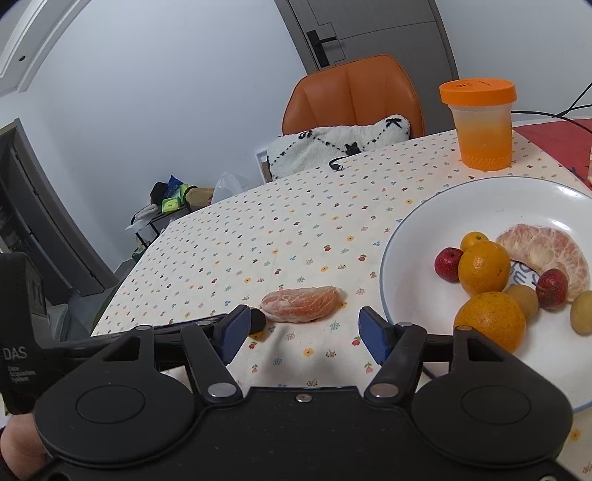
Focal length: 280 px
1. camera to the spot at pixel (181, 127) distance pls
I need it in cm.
161.2 cm
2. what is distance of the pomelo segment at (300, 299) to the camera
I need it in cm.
21.3 cm
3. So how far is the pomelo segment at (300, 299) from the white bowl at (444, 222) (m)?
0.135 m
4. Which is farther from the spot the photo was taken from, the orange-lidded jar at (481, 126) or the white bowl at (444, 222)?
The orange-lidded jar
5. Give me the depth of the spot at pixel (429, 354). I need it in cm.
8.4 cm
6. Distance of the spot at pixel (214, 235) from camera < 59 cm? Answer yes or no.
Yes
